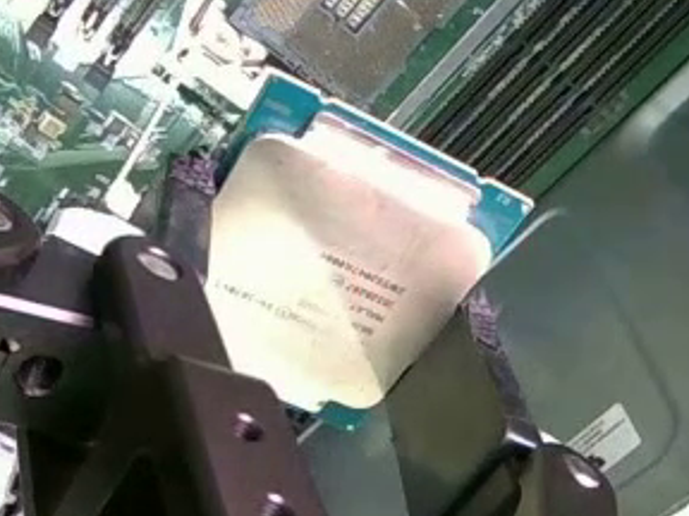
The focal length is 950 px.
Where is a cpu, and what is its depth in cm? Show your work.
Location: (350, 273)
Opposite edges: (215, 198), (446, 320)
Size in pixels = √((446 − 215)² + (320 − 198)²) = 261 px
Actual size ≈ 4.2 cm
Distance = focal length × actual size / size in pixels = 950 × 4.2 / 261 = 15.3 cm
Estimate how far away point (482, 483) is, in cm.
13.2
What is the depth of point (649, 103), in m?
0.29
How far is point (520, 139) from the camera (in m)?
0.30
